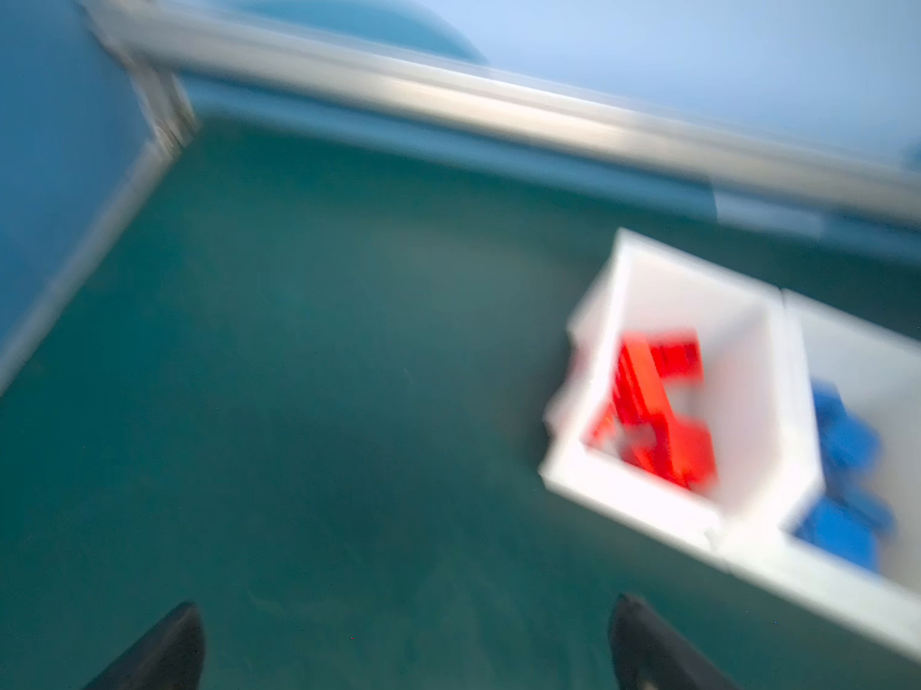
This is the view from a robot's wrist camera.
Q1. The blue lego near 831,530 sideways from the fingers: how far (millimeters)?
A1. 261 to the right

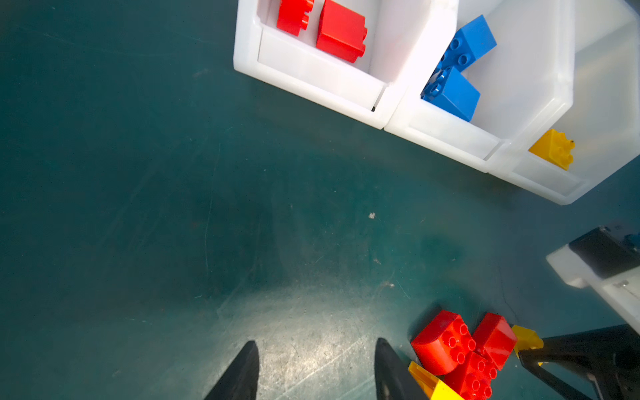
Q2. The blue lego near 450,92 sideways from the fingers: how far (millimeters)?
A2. 116 to the right

